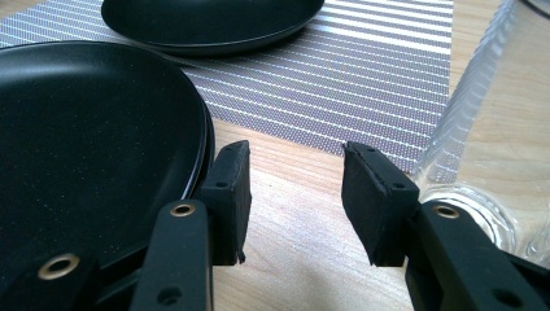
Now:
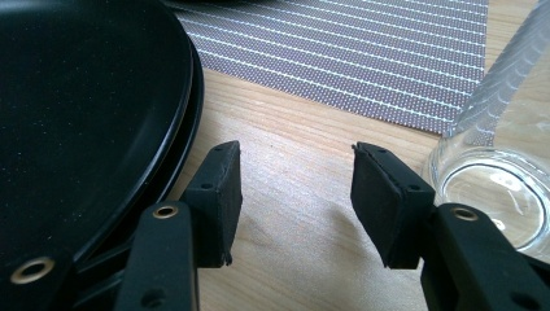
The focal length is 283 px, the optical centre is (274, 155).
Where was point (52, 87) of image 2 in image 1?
[86, 139]
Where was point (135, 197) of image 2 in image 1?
hidden
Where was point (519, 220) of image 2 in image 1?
hidden
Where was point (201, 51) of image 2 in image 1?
[208, 102]
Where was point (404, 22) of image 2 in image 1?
[380, 75]
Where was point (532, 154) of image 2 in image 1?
[487, 189]
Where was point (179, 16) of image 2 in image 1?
[188, 71]
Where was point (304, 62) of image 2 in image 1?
[296, 112]
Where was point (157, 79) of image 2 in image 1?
[176, 133]
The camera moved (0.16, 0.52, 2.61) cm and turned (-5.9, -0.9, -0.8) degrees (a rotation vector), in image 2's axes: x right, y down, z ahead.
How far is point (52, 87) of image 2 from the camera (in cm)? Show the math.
In image 1: (86, 139)
Lens distortion: small
With the camera's turn undone = (86, 139) rotated by (5.9, 0.9, 0.8) degrees = (91, 107)
Disparity in x = 91 - 52 = 39 px
Pixels from centre = 91 - 274 = -183 px
Depth = (focal length * move right - pixels from centre * move ahead) / disparity = (283 * 0.16 - (-183) * 2.61) / 39 = (45.28 - (-477.63)) / 39 = 522.91 / 39 = 13.4 cm
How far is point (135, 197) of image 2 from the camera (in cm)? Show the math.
In image 1: hidden, so can't triangulate
Depth: about 8.0 cm
